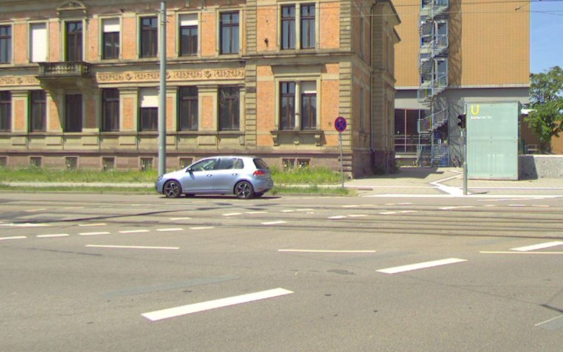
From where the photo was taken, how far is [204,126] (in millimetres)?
34416

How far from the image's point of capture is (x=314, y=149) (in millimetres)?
31511

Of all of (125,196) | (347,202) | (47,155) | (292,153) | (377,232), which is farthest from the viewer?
(47,155)

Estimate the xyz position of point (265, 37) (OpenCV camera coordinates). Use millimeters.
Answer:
(-883, -7389, 32352)

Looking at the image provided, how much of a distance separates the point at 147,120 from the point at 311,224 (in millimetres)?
25150

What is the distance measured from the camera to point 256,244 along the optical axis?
369 inches

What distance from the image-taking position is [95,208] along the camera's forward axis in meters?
16.7

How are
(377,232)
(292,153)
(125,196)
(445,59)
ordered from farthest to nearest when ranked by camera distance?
1. (445,59)
2. (292,153)
3. (125,196)
4. (377,232)

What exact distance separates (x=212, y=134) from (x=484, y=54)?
32.5 meters

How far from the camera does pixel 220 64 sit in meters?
34.0

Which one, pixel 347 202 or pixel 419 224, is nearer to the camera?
pixel 419 224

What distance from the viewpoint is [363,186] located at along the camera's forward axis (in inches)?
1023

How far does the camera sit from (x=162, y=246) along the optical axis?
9189 mm

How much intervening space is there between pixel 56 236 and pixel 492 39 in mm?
52070

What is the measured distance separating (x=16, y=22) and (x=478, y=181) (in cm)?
2978

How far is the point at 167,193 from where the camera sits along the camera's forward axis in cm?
2071

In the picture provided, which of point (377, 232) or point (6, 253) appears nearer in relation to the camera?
point (6, 253)

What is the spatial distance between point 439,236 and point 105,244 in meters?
5.64

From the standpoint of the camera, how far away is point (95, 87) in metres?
36.5

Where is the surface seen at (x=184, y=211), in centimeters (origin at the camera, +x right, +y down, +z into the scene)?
(-251, 87, 1555)

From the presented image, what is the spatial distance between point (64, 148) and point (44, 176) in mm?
4513

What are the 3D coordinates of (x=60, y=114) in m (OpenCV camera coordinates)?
(-13.69, -3.72, 37.35)

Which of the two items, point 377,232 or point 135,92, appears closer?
point 377,232
